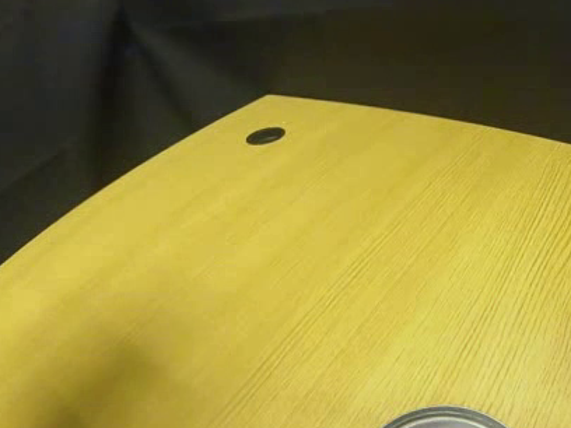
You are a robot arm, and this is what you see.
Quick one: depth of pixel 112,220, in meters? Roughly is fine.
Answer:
0.54 meters
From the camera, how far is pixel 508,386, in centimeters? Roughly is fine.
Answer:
24 centimeters
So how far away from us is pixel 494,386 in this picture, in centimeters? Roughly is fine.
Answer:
24 centimeters
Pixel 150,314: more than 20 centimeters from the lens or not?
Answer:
yes
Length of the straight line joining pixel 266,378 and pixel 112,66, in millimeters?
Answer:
775 millimeters
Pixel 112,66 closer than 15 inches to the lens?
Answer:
no
